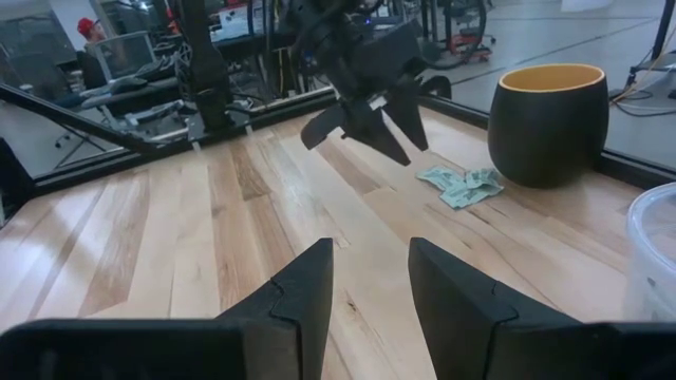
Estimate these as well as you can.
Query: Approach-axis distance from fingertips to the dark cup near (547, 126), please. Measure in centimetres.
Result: I'd say 21.0 cm.
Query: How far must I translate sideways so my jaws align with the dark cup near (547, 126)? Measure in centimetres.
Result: That's 17.5 cm right.
